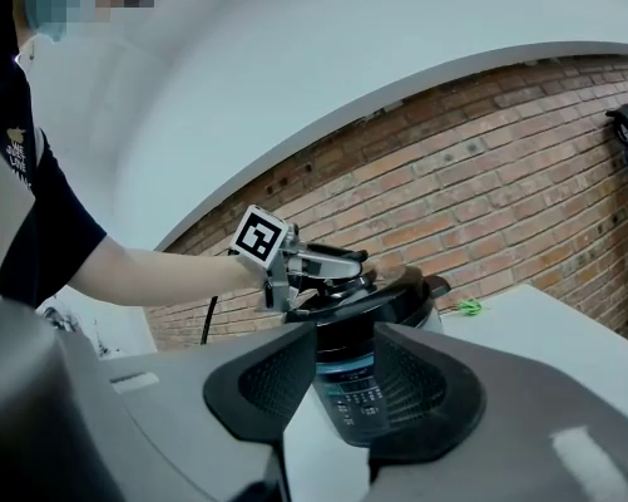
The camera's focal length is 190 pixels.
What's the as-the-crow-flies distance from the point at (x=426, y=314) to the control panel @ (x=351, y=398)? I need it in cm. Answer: I'd say 13 cm.
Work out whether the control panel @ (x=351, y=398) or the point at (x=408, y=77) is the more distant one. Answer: I think the point at (x=408, y=77).
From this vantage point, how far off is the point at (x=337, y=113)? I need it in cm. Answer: Maybe 46 cm.
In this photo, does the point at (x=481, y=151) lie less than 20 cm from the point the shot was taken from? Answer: no
